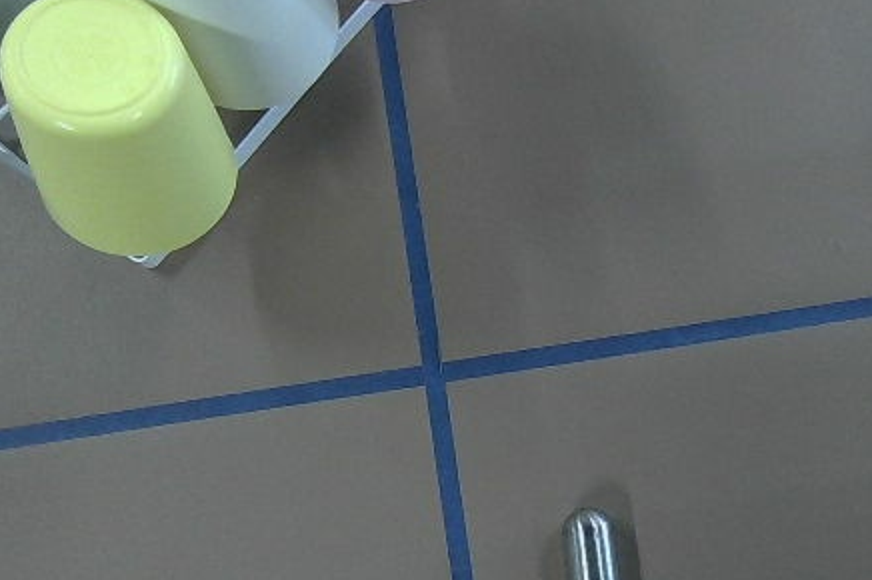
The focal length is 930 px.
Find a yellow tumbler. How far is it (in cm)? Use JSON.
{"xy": [127, 147], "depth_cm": 31.1}
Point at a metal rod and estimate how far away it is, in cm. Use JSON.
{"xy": [589, 533], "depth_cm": 42.5}
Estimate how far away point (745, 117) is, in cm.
46.2
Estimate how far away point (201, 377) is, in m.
0.446
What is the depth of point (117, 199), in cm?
33.2
